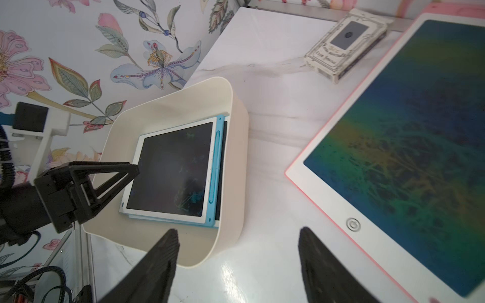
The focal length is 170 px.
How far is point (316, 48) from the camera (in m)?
0.270
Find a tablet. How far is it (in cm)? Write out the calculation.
Position in the image: (175, 158)
Edge pixels: (166, 219), (175, 127)
Size in the image = √((175 − 166)² + (219 − 127)²) = 92 px
True size ≈ 18.4 cm
Distance = focal length × true size / size in the image = 170 × 18.4 / 92 = 34.0 cm
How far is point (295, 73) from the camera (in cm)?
29.6
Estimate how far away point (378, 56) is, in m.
0.234
